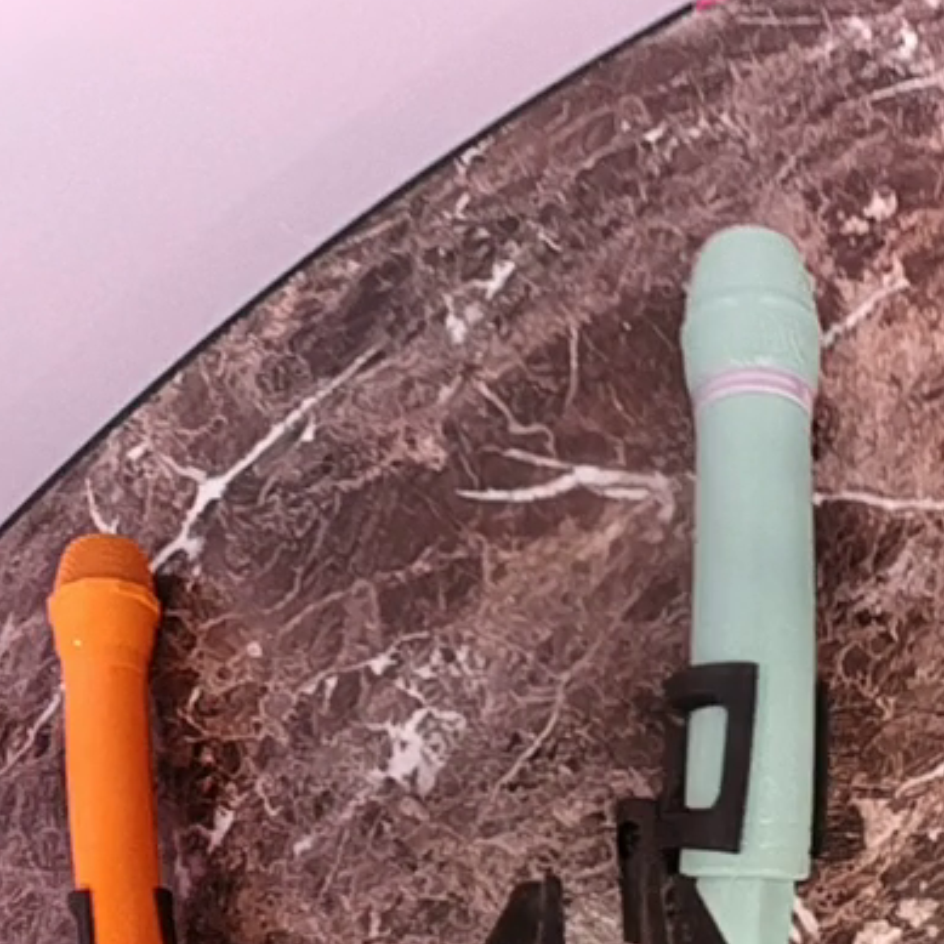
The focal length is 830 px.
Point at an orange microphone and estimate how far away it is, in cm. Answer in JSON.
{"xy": [105, 610], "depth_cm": 28.8}
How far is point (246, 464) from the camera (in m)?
0.348
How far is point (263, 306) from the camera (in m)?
0.390
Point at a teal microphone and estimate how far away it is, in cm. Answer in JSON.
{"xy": [753, 326], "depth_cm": 24.1}
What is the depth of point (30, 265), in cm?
33.8
